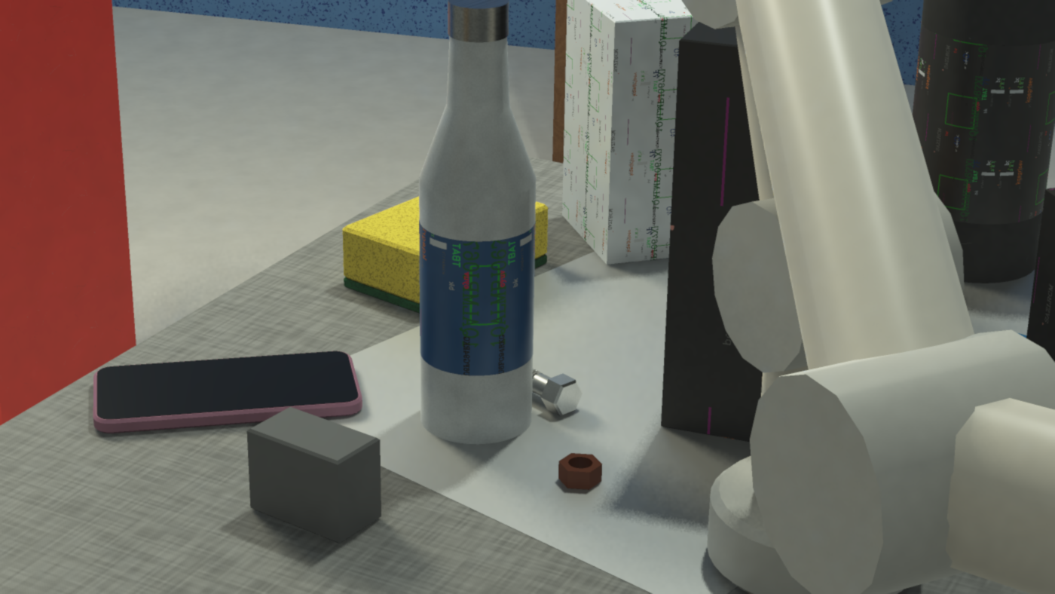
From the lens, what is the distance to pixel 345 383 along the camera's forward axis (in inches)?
42.78

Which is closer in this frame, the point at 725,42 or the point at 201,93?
the point at 725,42

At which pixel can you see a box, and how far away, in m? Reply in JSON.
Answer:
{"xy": [622, 124], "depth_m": 1.231}

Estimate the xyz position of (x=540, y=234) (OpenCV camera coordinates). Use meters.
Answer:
(0.008, -0.040, 1.254)

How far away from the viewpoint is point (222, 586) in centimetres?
91.0

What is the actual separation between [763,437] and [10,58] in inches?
67.96

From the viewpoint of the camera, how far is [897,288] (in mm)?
673

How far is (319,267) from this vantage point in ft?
4.128

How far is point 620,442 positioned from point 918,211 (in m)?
0.367

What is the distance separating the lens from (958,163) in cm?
122.4

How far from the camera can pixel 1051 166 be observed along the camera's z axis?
10.914 ft

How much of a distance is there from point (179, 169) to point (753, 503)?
244.3 cm

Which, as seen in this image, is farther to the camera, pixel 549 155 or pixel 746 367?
pixel 549 155

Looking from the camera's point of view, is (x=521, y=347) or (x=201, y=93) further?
(x=201, y=93)

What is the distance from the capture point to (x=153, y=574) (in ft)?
3.017

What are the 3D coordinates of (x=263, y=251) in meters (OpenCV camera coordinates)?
(-0.391, -0.068, 2.931)

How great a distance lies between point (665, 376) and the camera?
1.050 meters

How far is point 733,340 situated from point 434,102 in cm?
273.6

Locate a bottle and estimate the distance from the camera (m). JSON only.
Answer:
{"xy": [477, 244], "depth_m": 0.996}
